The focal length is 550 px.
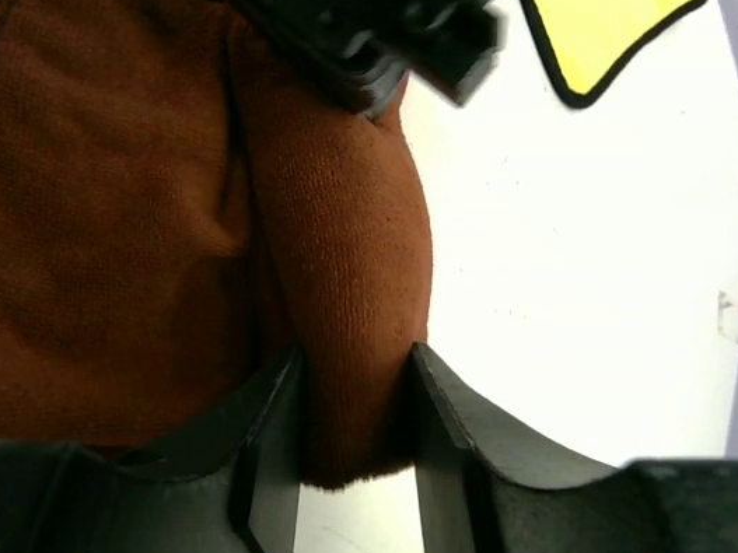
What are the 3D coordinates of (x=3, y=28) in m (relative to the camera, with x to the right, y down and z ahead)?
(-0.083, -0.057, 0.125)

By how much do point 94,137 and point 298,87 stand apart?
53mm

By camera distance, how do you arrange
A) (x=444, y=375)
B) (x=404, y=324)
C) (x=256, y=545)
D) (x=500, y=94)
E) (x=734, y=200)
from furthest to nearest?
1. (x=734, y=200)
2. (x=500, y=94)
3. (x=404, y=324)
4. (x=444, y=375)
5. (x=256, y=545)

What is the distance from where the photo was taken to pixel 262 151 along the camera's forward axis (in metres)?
0.149

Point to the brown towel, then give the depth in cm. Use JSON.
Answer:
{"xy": [115, 198], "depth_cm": 14.0}

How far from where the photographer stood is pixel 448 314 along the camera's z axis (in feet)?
0.818

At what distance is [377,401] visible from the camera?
13.3cm

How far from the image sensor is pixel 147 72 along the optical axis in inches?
5.78

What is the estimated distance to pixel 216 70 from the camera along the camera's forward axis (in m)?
0.157

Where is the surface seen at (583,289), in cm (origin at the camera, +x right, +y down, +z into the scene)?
(13.4, 0.8, 34.4)

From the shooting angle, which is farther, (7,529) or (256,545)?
(256,545)

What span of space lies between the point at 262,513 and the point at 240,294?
0.085m

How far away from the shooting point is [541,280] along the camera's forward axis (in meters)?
0.308

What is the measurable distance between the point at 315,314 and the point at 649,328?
365mm

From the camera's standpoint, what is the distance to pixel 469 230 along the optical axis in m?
0.263

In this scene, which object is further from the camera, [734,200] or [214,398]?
[734,200]

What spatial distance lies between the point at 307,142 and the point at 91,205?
56mm

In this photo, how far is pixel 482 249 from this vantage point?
269mm
